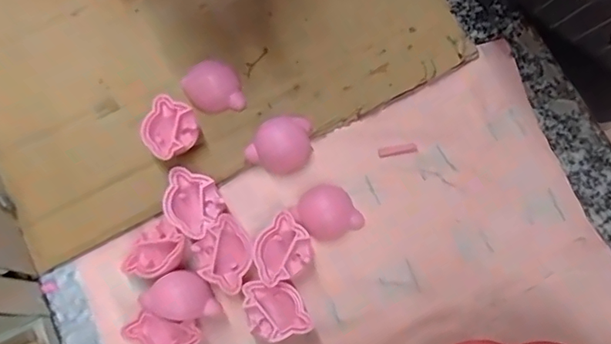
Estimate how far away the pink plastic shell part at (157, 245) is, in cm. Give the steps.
Edge pixels: (169, 222), (127, 274)
Actual span ~ 3.3 cm
Span in the image = sqrt((169 - 127)**2 + (274 - 222)**2) = 67 px
Focal length ~ 500 px
Depth = focal length * actual span / span in the image = 500 * 3.3 / 67 = 24.6 cm
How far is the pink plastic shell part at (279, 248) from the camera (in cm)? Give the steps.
Edge pixels: (307, 231), (259, 279)
Actual span ~ 3.4 cm
Span in the image = sqrt((307 - 259)**2 + (279 - 231)**2) = 68 px
Depth = focal length * actual span / span in the image = 500 * 3.4 / 68 = 25.0 cm
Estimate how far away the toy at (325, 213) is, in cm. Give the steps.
Edge pixels: (310, 188), (342, 236)
Actual span ~ 2.9 cm
Span in the image = sqrt((342 - 310)**2 + (236 - 188)**2) = 58 px
Depth = focal length * actual span / span in the image = 500 * 2.9 / 58 = 25.0 cm
